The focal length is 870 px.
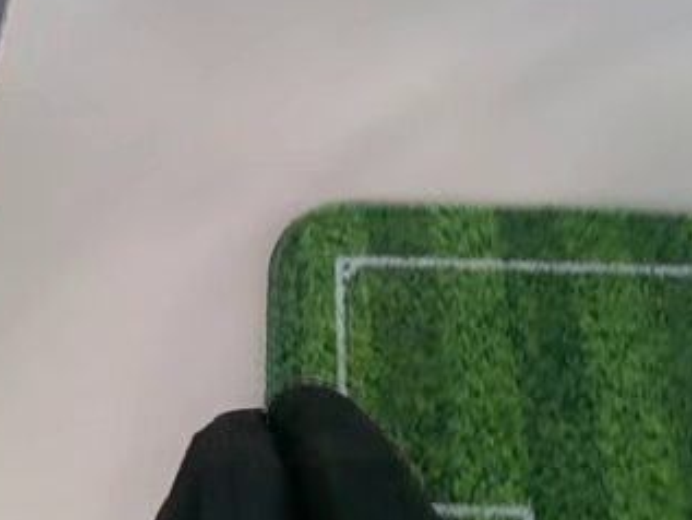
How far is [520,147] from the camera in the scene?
0.639 feet

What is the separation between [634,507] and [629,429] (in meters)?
0.015

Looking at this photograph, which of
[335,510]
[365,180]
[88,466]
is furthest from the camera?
[365,180]

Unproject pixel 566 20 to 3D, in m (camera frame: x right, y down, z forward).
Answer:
(0.052, -0.056, 0.221)

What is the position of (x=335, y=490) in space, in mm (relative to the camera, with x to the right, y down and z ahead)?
(-1, 19, 71)

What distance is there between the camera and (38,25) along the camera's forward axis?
19.6 cm

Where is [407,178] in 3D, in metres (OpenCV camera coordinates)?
(0.012, -0.017, 0.185)

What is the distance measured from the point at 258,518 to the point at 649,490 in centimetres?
9.6

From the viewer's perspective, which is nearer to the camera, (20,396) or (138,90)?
(20,396)

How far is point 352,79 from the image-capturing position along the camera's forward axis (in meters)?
0.201

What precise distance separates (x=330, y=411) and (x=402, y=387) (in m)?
0.065

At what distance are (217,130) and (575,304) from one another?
80 mm

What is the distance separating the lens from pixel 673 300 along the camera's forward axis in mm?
169

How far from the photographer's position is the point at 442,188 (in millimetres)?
185

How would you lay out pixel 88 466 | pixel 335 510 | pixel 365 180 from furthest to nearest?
pixel 365 180 > pixel 88 466 > pixel 335 510

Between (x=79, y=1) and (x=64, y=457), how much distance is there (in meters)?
0.115

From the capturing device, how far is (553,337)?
0.160m

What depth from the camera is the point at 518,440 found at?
0.147 metres

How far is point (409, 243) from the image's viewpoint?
6.58 inches

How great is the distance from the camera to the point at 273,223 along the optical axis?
0.560 feet

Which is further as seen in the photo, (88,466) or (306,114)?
(306,114)

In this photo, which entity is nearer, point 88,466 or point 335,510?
point 335,510

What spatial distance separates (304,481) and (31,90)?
5.49 inches
